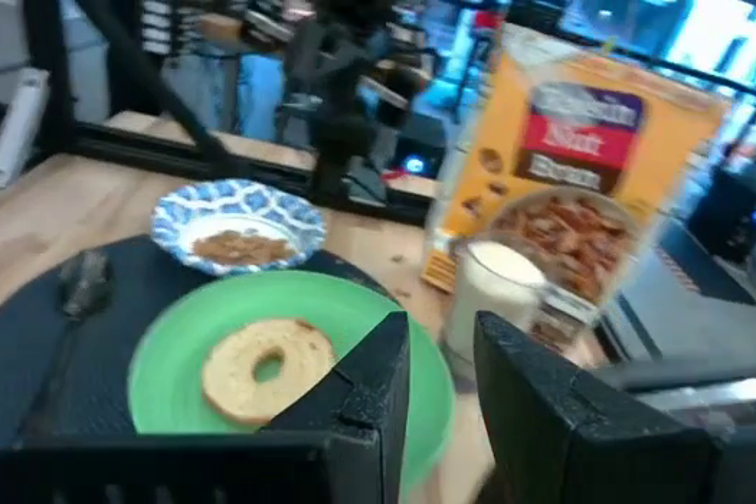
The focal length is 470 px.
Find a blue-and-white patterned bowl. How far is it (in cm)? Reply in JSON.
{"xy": [241, 206], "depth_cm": 58.1}
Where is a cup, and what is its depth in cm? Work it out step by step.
Pixel: (500, 281)
Endpoints: (452, 303), (536, 313)
Apparent size = √((536 − 452)² + (313 − 303)²) = 85 px
Physical size ≈ 7.4 cm
Distance = focal length × physical size / apparent size = 470 × 7.4 / 85 = 40.9 cm
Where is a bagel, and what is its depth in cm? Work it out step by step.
Pixel: (251, 401)
Endpoints: (212, 405), (314, 327)
Apparent size = √((314 − 212)² + (405 − 327)²) = 128 px
Physical size ≈ 10.5 cm
Distance = focal length × physical size / apparent size = 470 × 10.5 / 128 = 38.6 cm
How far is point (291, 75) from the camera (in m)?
0.40
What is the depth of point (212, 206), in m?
0.56
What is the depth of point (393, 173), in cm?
81.4
